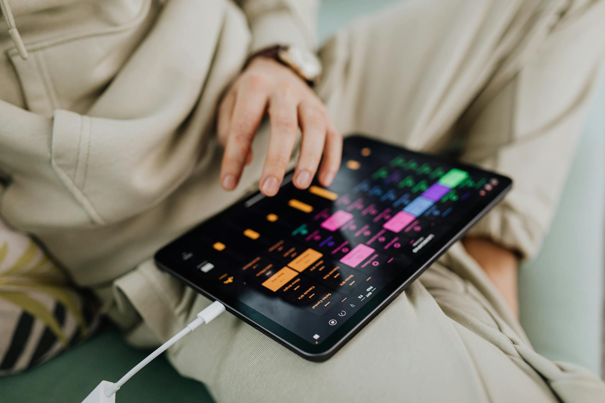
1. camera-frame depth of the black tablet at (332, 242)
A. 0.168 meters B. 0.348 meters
B.
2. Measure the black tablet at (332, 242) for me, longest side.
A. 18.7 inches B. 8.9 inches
B.
